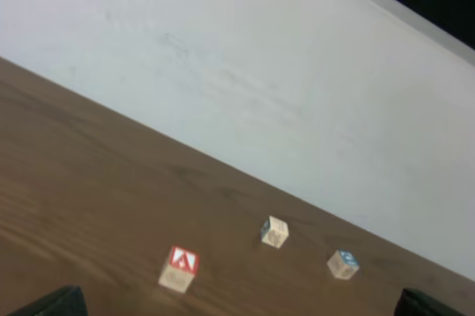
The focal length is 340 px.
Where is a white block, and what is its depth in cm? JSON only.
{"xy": [342, 263], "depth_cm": 49.9}
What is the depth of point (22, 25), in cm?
55.9
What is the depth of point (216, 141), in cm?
64.8
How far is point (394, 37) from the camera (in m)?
0.564
